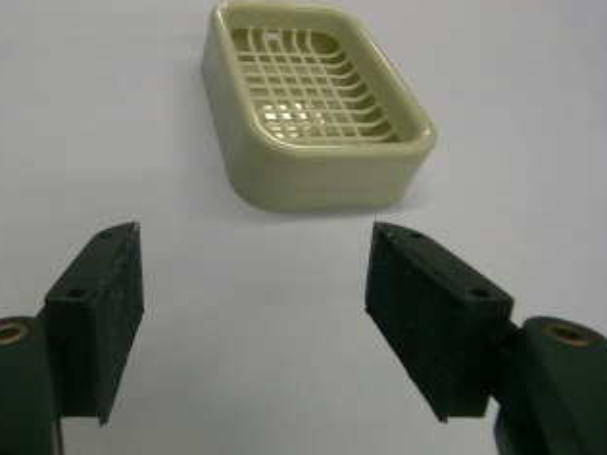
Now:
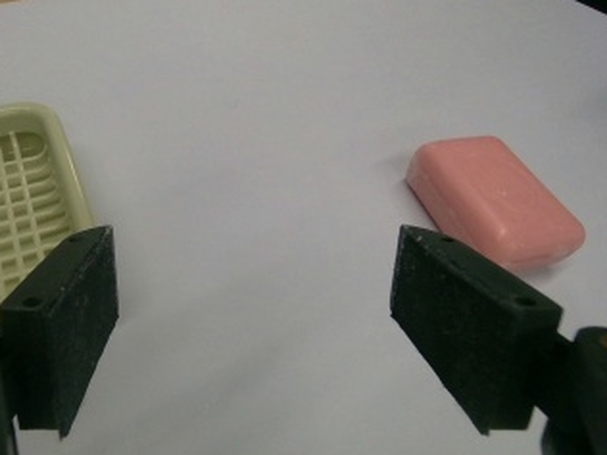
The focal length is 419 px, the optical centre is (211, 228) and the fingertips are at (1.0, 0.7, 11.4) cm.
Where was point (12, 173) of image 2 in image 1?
[312, 64]
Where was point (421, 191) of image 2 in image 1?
out of view
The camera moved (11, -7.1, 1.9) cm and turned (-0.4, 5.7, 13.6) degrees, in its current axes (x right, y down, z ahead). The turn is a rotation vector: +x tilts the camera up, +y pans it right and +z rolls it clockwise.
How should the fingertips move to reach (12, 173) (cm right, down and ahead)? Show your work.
In image 1: (312, 64)
Lens distortion: small
Without the rotation = (312, 64) rotated by (0.4, -5.7, -13.6) degrees = (228, 49)
Shift in x = 228 - 12 = 216 px
Pixels from centre = 228 - 211 = 17 px
Depth = (focal length * move right - pixels from centre * move ahead) / shift = (419 * 11 - 17 * 1.9) / 216 = (4609 - 32.3) / 216 = 4576.7 / 216 = 21.2 cm
Right of the camera = (x - centre x) * depth / focal length = (12 - 211) * 21.2 / 419 = -10.1 cm
Down from the camera = (y - centre y) * depth / focal length = (173 - 228) * 21.2 / 419 = -2.8 cm
Offset = (right, down, depth) - fingertips = (-10.1, -2.8, 21.2) - (1.0, 0.7, 11.4) = (-11.1, -3.5, 9.8) cm
Is that point where the fingertips would close? no
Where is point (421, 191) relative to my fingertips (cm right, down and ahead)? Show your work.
In image 1: out of view, so can't triangulate
Estimated depth ≈ 23.0 cm
Right of the camera = (x - centre x) * depth / focal length = (421 - 211) * 23.0 / 419 = 11.5 cm
Down from the camera = (y - centre y) * depth / focal length = (191 - 228) * 23.0 / 419 = -2.0 cm
Offset = (right, down, depth) - fingertips = (11.5, -2.0, 23.0) - (1.0, 0.7, 11.4) = (10.5, -2.7, 11.6) cm
Is that point where the fingertips would close? no
